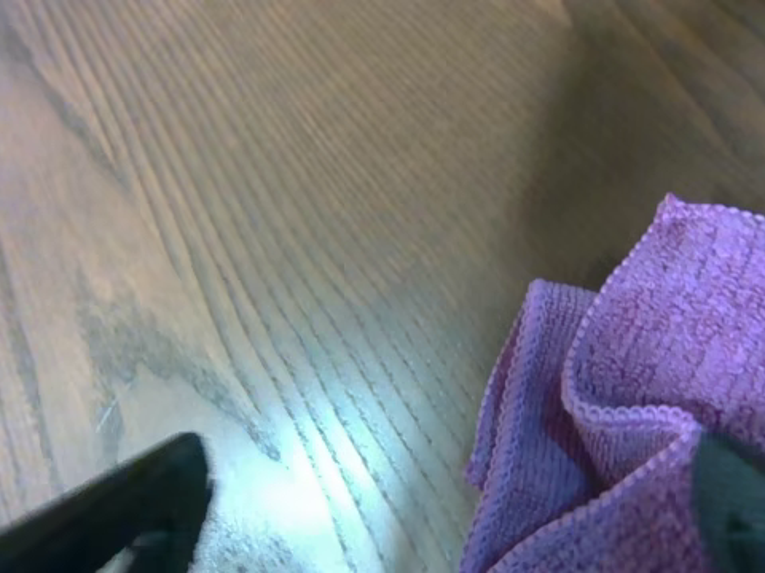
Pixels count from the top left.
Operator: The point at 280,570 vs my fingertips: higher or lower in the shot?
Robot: lower
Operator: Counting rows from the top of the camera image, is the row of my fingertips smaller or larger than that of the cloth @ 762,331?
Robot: larger
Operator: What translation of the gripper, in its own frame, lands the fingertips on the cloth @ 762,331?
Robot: right: 6.8 centimeters, then up: 1.7 centimeters, then forward: 2.4 centimeters
